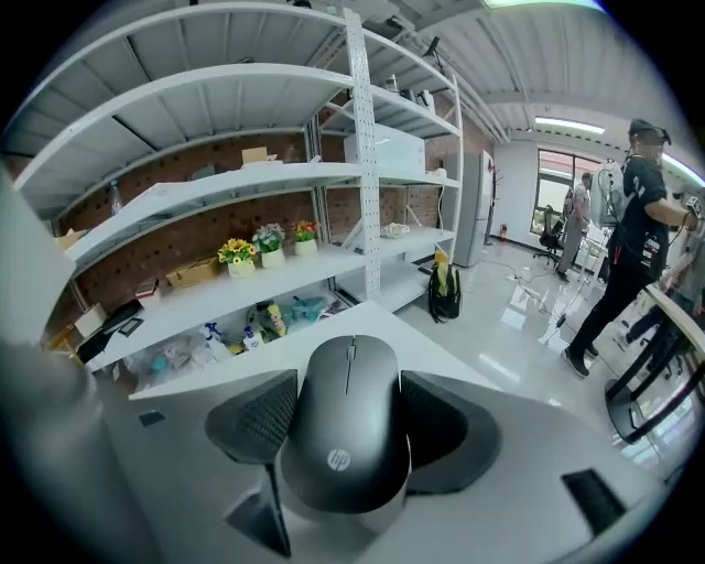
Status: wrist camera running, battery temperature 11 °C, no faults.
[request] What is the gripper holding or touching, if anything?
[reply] The gripper is holding a dark computer mouse between its fingers.
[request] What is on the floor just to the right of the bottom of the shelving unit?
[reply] It is a black and yellow backpack or bag.
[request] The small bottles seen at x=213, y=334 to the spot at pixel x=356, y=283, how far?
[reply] roughly 1140mm
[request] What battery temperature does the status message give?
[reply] 11 °C
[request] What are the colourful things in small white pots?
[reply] Potted flowers
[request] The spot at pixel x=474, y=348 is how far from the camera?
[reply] Looks like 991mm.
